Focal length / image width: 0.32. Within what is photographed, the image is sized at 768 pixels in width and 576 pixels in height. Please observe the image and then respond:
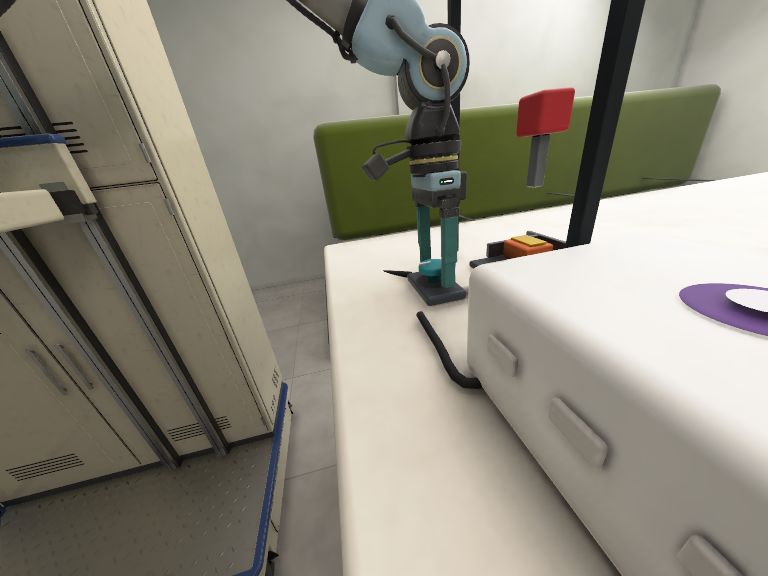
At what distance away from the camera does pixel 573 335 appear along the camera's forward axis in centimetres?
13.0

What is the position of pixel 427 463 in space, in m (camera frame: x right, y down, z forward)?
(0.030, 0.122, 0.187)

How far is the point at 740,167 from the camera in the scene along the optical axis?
7.061ft

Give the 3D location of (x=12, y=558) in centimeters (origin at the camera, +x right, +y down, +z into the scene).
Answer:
(-90.5, 65.9, 65.5)

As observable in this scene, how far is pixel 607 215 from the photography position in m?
0.690

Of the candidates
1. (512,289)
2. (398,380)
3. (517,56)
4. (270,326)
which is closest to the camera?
(512,289)

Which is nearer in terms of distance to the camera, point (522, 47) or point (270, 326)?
point (270, 326)

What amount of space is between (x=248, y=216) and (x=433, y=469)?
7.842 feet

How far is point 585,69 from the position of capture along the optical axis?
2217 millimetres

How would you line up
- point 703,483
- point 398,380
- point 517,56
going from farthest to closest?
point 517,56 > point 398,380 > point 703,483

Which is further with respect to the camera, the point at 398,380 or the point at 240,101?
the point at 240,101

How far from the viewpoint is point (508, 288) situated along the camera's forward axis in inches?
6.96

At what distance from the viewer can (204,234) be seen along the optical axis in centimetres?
65.2

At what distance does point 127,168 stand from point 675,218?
115.5 cm

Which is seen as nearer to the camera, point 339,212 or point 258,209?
point 339,212

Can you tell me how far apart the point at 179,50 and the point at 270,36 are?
573 millimetres

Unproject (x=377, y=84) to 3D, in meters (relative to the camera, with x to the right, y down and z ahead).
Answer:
(-0.048, -1.513, 2.001)

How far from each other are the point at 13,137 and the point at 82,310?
34.3 cm

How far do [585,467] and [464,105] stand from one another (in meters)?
2.575

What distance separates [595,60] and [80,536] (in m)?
3.848

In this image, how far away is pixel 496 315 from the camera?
18.7cm

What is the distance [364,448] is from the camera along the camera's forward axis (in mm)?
202

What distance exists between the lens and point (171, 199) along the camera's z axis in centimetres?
55.3
